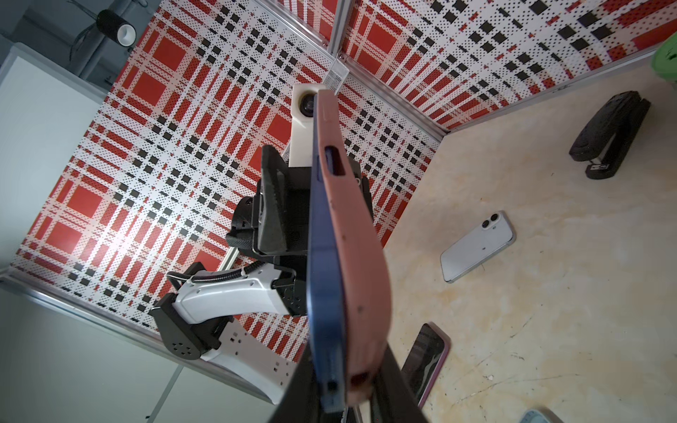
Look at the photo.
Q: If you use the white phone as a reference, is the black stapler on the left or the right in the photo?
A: right
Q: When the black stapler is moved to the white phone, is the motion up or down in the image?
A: down
